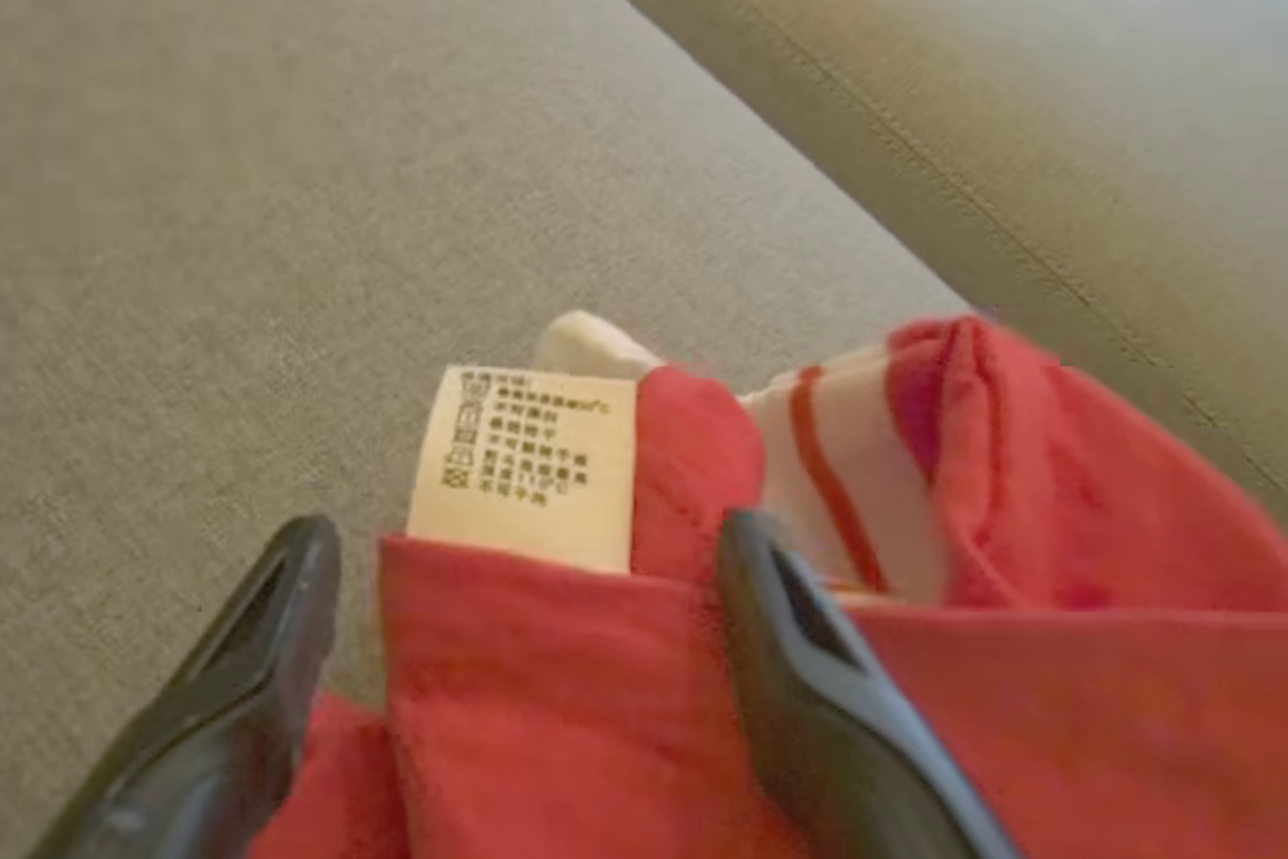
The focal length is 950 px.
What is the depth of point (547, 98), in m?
0.263
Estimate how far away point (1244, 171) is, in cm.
54.1
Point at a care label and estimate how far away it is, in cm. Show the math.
Position in the image: (520, 457)
Edge pixels: (420, 450), (633, 477)
Size in pixels = sqrt((633 - 420)**2 + (477 - 450)**2) = 215 px
Actual size ~ 2.6 cm
Depth = focal length * actual size / size in pixels = 950 * 2.6 / 215 = 11.5 cm
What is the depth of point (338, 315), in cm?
18.5
